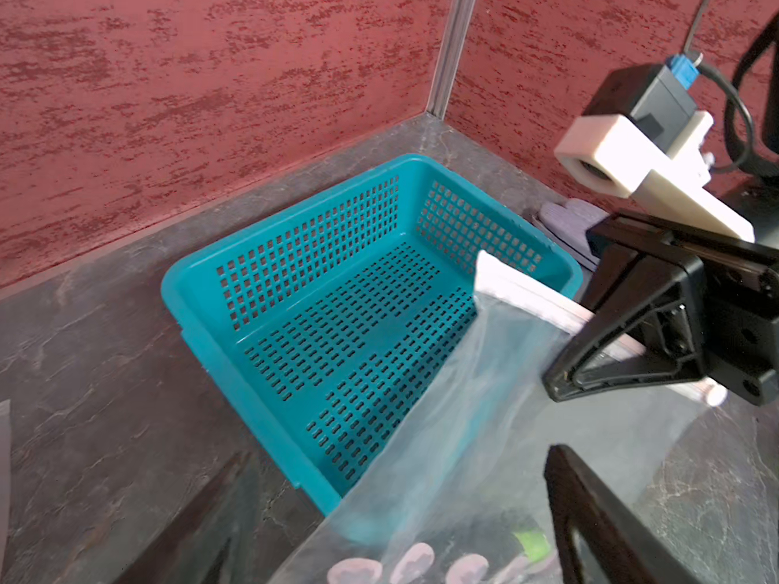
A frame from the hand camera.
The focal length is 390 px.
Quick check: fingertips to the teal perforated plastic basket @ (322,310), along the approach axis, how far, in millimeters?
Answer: 309
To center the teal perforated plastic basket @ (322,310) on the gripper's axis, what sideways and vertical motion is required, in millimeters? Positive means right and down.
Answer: -91, 178
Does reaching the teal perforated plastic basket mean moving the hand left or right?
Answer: left
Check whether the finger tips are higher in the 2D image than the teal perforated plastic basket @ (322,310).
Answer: no
